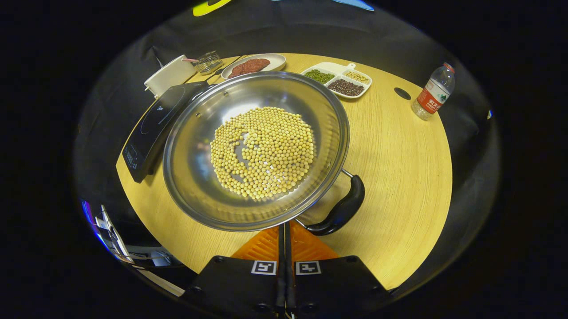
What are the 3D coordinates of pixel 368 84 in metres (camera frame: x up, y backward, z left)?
(0.209, -0.241, -0.195)

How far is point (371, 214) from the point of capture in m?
0.162

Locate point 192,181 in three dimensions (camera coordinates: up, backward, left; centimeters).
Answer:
(-3.1, -17.4, 13.4)

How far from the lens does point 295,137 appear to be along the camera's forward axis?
0.654 ft

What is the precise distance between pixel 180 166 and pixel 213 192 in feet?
0.241

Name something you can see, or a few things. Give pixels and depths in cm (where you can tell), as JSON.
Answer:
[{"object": "steel pot", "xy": [195, 146], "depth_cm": 20.6}, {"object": "water bottle", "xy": [432, 93]}, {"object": "black induction cooktop", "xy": [155, 115]}]

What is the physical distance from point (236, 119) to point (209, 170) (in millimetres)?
111

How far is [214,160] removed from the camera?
20.8 centimetres

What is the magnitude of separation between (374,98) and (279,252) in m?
0.351

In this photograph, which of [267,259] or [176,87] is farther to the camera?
[176,87]

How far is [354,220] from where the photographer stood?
0.537 feet

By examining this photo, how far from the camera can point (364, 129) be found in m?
0.217

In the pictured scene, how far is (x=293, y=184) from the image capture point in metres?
0.178

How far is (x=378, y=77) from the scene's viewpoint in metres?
0.272

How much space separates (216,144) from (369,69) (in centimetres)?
48.8

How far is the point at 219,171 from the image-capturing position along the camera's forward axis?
0.657 ft

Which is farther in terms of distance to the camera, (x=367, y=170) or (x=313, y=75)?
(x=313, y=75)
